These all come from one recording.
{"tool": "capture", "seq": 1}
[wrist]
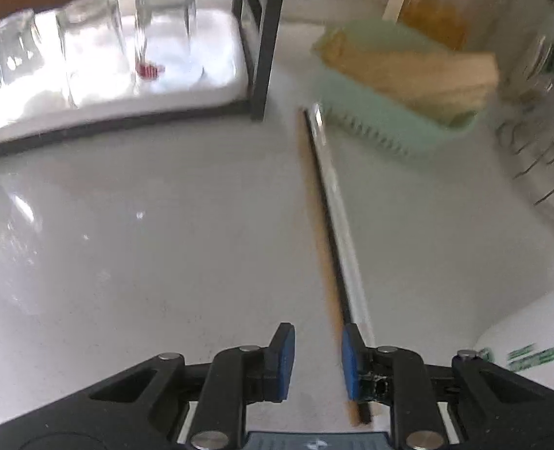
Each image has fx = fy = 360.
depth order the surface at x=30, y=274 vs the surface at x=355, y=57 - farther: The surface at x=355, y=57
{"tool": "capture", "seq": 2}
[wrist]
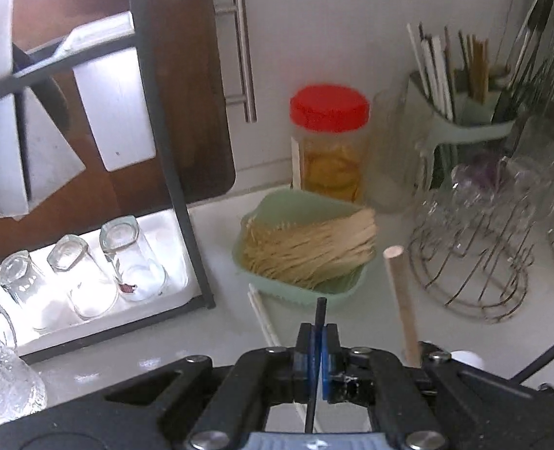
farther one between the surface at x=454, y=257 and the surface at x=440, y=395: The surface at x=454, y=257
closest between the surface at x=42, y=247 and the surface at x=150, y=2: The surface at x=150, y=2
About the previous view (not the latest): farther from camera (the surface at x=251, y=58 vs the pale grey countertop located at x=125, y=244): The surface at x=251, y=58
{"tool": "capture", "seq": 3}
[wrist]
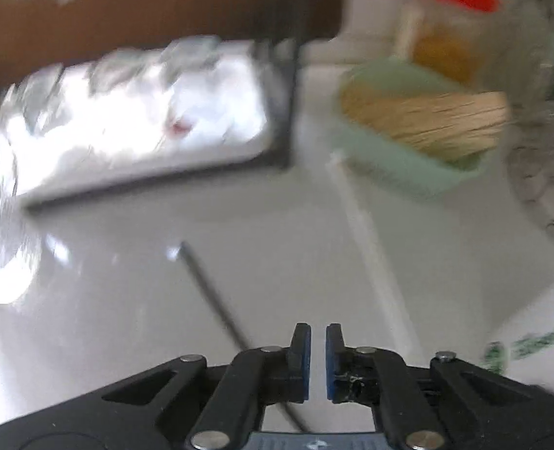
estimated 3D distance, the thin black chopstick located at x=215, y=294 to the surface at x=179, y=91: 17 centimeters
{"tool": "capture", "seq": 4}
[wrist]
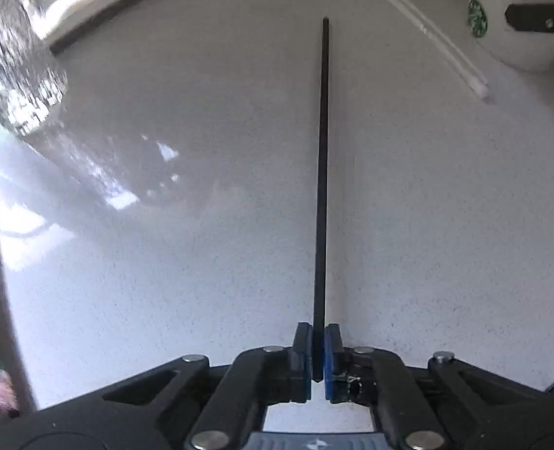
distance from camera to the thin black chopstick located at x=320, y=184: 21 centimeters
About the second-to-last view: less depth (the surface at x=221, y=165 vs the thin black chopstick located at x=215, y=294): The thin black chopstick located at x=215, y=294
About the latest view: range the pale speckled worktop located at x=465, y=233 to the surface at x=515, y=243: 4 centimeters
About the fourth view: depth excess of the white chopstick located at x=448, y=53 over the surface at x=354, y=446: 18 centimeters
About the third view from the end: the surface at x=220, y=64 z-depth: 34 centimeters
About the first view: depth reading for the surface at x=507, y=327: 18 centimeters
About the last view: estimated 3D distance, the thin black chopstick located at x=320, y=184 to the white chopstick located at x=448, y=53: 15 centimeters
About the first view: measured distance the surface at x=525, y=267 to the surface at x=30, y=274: 37 centimeters
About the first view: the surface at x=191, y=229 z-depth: 23 centimeters
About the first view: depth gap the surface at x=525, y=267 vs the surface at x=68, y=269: 4 centimeters
